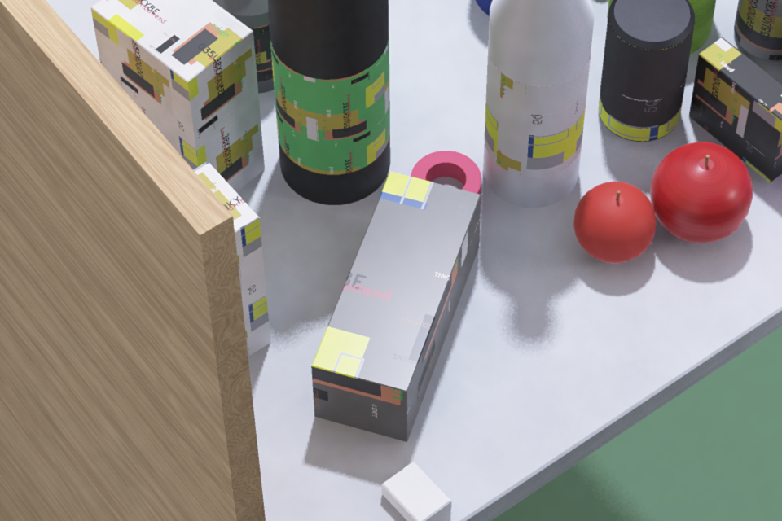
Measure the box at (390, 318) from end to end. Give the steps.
Real size ≈ 19.5 cm
Endpoints: (351, 426), (440, 184)
Size in the image = √((440 - 351)² + (426 - 184)²) = 258 px
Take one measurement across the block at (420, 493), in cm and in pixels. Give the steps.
Real size ≈ 3.2 cm
Endpoints: (400, 512), (432, 482)
Size in the image = √((432 - 400)² + (512 - 482)²) = 44 px
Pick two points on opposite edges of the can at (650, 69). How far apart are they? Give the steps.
Real size ≈ 6.4 cm
Endpoints: (603, 64), (686, 73)
Size in the image = √((686 - 603)² + (73 - 64)²) = 83 px
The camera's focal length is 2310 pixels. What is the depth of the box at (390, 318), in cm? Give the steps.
Depth = focal length · real size / size in the image = 2310 · 19.5 / 258 = 174.6 cm
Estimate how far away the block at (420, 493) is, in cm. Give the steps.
Depth = focal length · real size / size in the image = 2310 · 3.2 / 44 = 168.0 cm
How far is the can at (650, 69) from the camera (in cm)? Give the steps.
Depth = focal length · real size / size in the image = 2310 · 6.4 / 83 = 178.1 cm
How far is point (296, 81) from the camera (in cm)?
169.7
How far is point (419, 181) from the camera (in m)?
1.74
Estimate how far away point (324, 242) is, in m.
1.79
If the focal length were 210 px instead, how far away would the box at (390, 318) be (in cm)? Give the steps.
Depth = focal length · real size / size in the image = 210 · 19.5 / 258 = 15.9 cm
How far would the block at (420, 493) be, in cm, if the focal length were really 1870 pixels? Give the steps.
Depth = focal length · real size / size in the image = 1870 · 3.2 / 44 = 136.0 cm
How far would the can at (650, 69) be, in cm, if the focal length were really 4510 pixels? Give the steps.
Depth = focal length · real size / size in the image = 4510 · 6.4 / 83 = 347.8 cm
